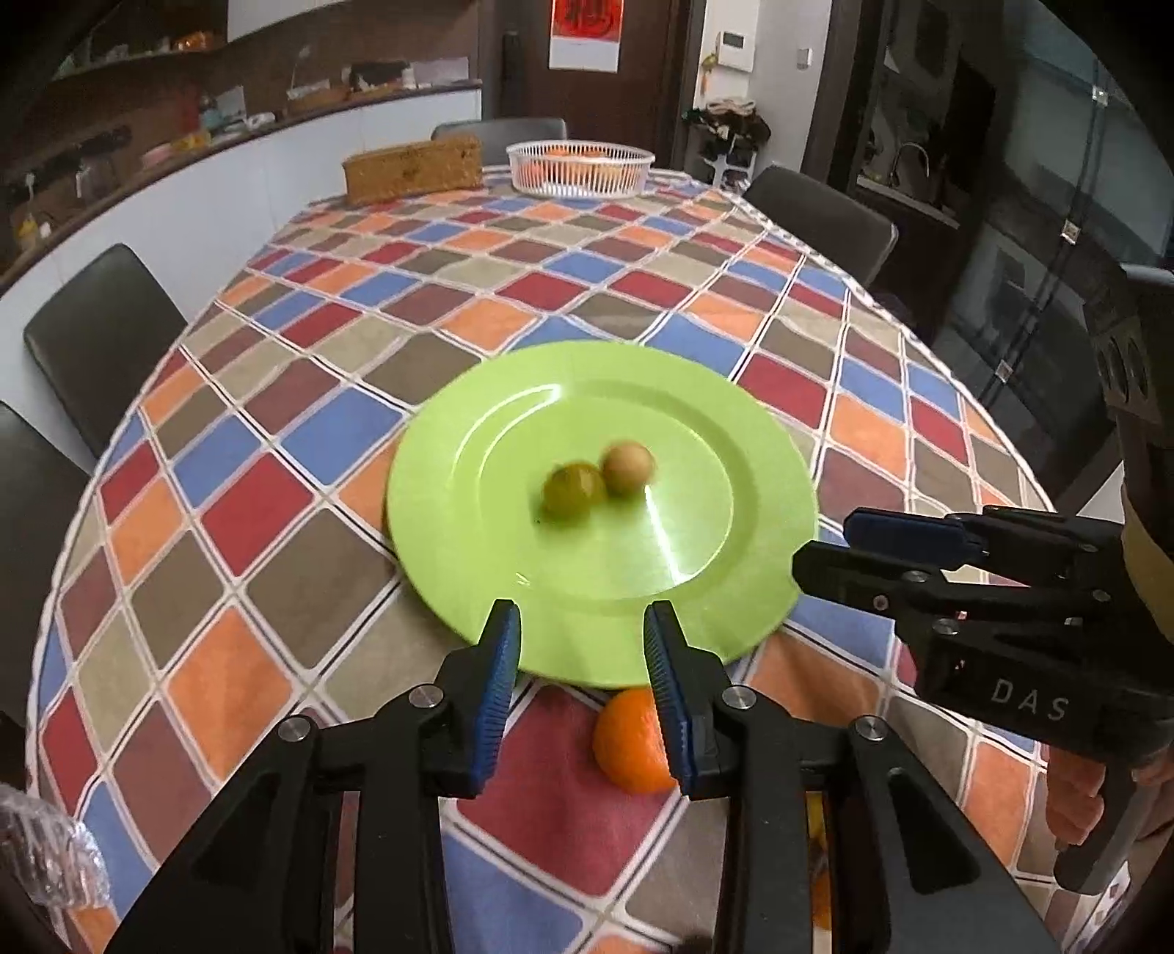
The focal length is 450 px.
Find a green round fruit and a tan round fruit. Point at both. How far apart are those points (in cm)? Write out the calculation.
Green round fruit: at (574, 489), depth ≈ 20.5 cm
Tan round fruit: at (628, 466), depth ≈ 22.2 cm
Gap across the image ≈ 2.9 cm
Depth gap = 22.2 - 20.5 = 1.7 cm
Straight-line distance = √(gap across the image² + depth gap²) = √(2.9² + 1.7²) = 3.4 cm
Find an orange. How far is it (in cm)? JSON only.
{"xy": [630, 741], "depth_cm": 13.4}
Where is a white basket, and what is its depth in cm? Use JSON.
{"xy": [580, 166], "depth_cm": 58.6}
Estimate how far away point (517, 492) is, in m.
0.232
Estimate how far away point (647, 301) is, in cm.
38.5
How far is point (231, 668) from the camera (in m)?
0.160
